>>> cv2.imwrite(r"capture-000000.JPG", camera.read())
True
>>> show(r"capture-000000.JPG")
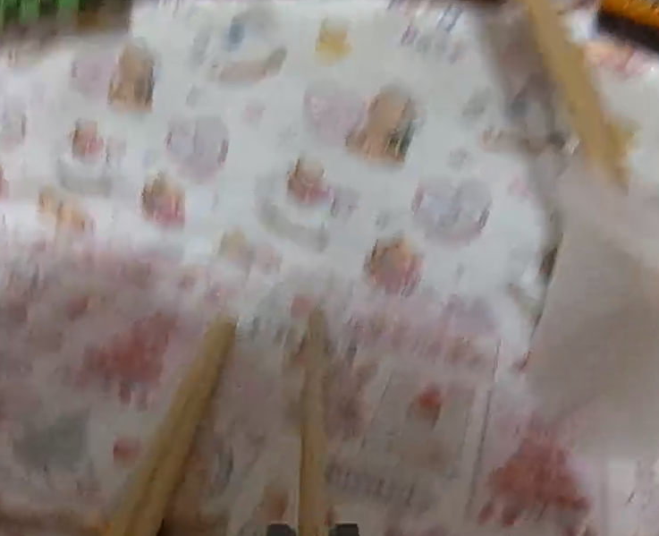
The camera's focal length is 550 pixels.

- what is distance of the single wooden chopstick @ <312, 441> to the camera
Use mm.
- About 161 mm.
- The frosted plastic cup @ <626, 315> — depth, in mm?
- About 166 mm.
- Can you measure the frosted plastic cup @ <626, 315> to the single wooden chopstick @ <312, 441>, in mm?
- About 113 mm.
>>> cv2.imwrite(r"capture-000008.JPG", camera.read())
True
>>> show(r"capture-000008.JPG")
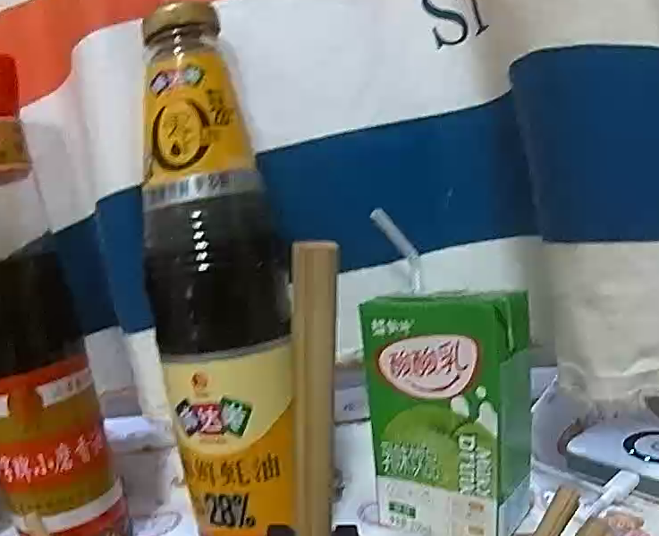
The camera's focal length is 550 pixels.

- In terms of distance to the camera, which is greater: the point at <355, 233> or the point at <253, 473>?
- The point at <355, 233>.
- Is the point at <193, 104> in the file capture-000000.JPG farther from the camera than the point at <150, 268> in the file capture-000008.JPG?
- Yes.
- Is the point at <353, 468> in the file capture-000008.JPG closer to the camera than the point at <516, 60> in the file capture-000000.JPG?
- No.
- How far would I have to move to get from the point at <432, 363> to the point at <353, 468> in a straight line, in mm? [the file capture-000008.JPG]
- About 107 mm.
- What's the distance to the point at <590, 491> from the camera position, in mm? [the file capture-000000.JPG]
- About 176 mm.
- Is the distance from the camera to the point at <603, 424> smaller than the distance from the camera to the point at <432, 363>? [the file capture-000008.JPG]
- No.
